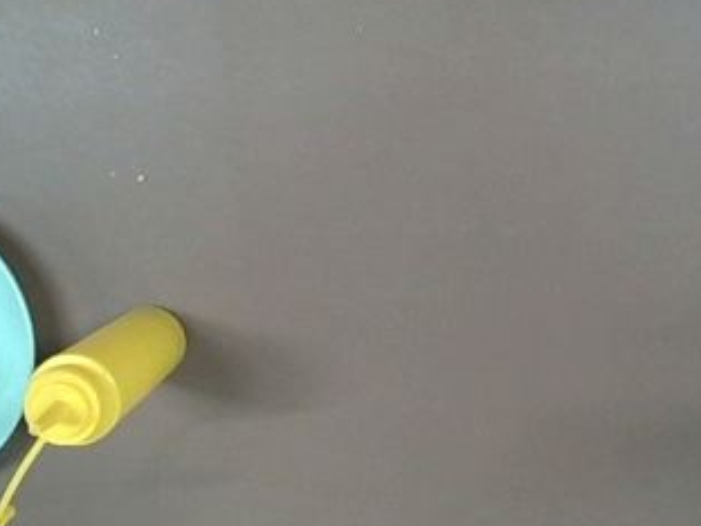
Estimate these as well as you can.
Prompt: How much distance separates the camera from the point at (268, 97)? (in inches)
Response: 21.6 in

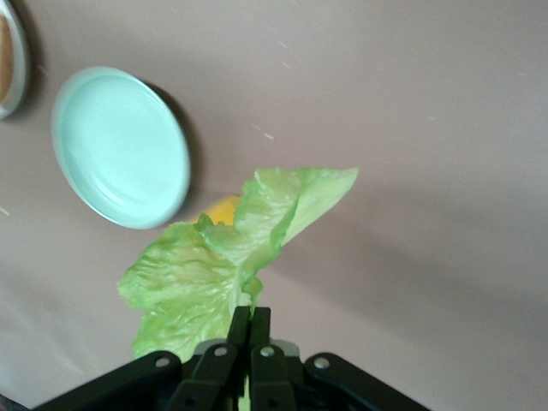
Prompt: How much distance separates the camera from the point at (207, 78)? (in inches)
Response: 14.7 in

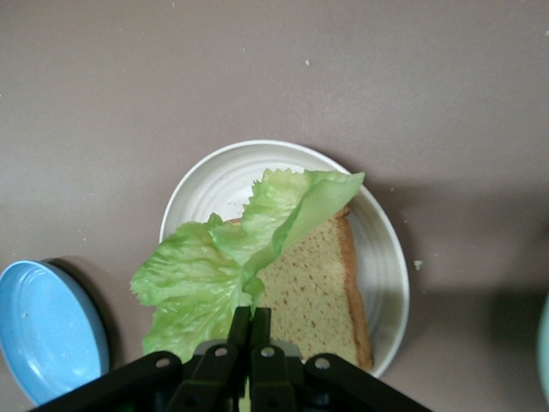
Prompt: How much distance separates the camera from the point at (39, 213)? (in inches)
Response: 15.8 in

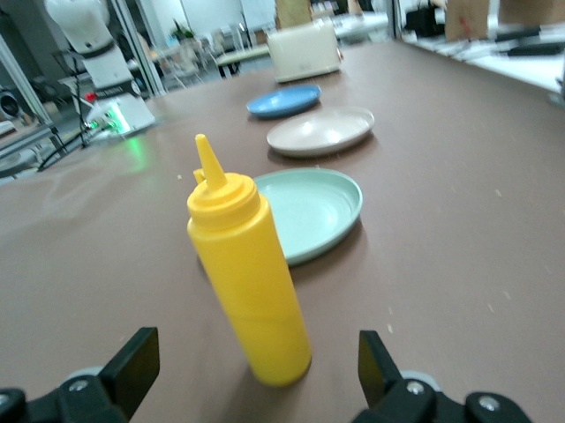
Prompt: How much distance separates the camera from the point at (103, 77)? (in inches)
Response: 39.1 in

